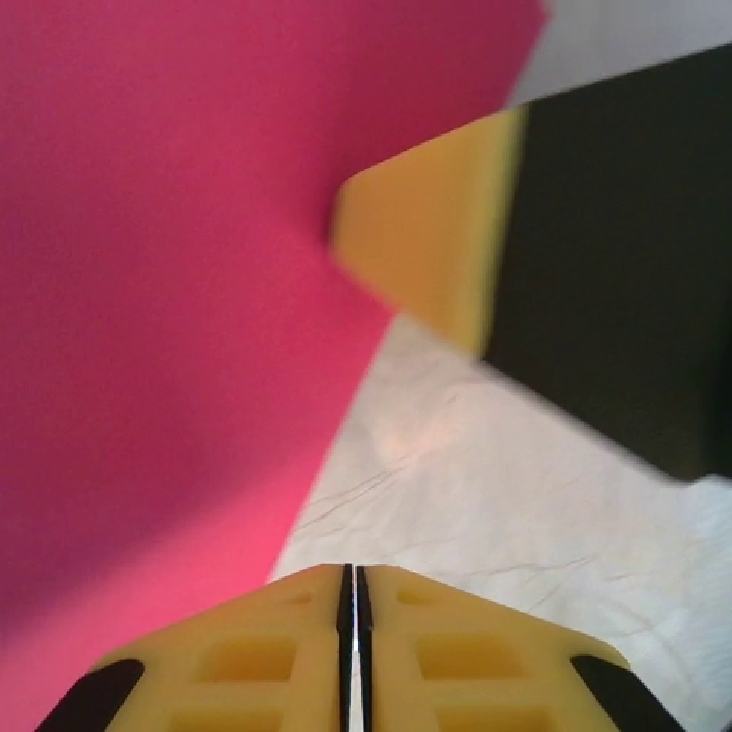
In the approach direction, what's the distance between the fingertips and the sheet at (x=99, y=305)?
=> 1.9 cm.
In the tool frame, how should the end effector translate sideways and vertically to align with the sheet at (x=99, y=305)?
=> Left 3.9 cm; up 4.1 cm.
